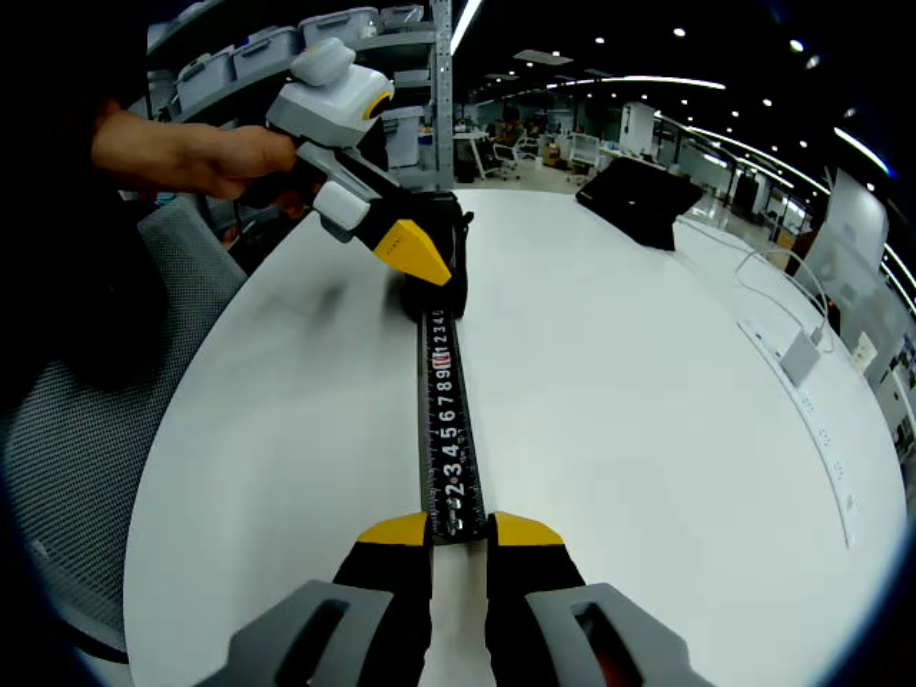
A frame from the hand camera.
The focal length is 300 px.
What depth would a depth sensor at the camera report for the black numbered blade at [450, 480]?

approx. 12.1 centimeters

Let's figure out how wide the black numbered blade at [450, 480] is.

approx. 2.4 centimeters

